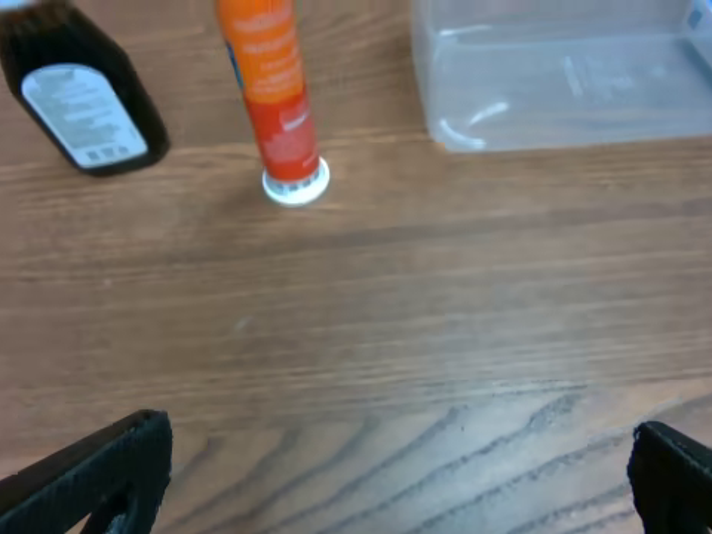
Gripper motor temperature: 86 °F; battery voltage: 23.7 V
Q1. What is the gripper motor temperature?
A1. The gripper motor temperature is 86 °F.

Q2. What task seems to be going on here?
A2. The gripper may be about to pick up one of the items on the surface, but it isn't clear which.

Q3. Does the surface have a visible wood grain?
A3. Yes, it does.

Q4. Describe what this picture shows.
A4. A gripper's two black fingers are over a wooden surface, with a dark labelled bottle, an orange and red tube with a white end, and a clear plastic container near the top.

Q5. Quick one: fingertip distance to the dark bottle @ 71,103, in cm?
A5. 22.3

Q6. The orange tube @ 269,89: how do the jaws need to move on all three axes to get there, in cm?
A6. left 5.1, up 5.2 and forward 13.2

